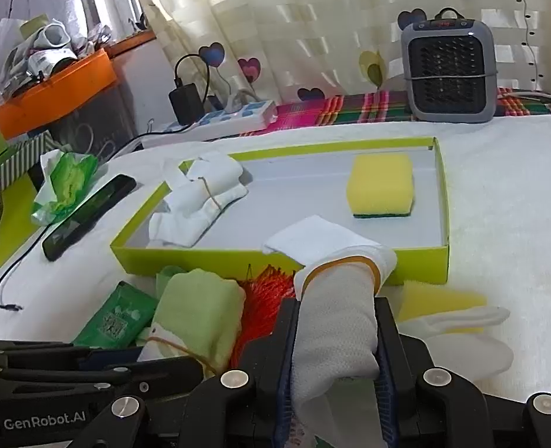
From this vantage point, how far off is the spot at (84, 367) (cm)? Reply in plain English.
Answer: 17.2 cm.
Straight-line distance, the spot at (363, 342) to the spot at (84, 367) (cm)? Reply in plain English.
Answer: That's roughly 16.3 cm.
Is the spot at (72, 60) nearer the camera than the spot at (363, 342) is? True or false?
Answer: false
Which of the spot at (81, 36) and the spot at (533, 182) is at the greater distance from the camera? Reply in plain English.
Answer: The spot at (81, 36) is further away.
